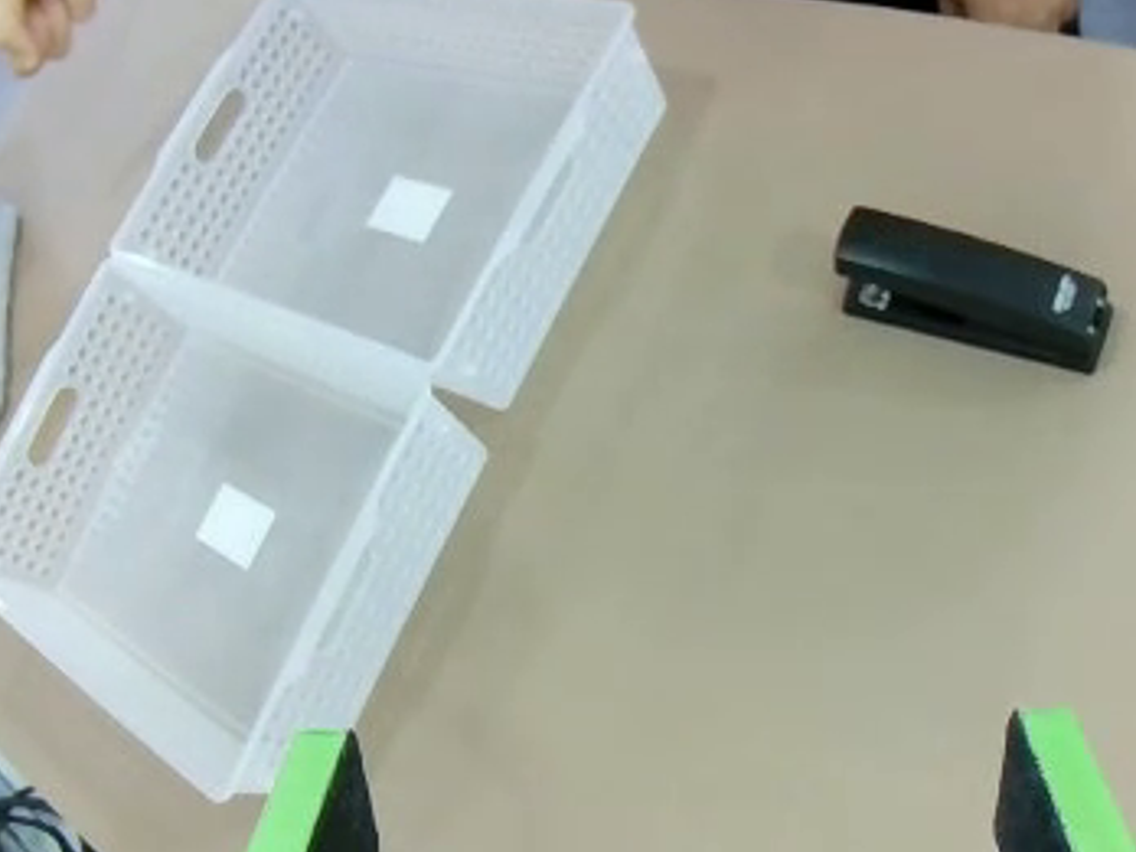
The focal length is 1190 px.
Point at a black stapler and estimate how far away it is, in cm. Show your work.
Location: (974, 288)
Edge pixels: (833, 255), (1108, 325)
Span in pixels = sqrt((1108 - 833)**2 + (325 - 255)**2) = 284 px
Physical span ~ 11.8 cm
Depth = focal length * physical span / span in pixels = 1190 * 11.8 / 284 = 49.4 cm
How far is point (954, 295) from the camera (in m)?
0.473
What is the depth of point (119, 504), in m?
0.680
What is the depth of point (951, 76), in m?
0.566
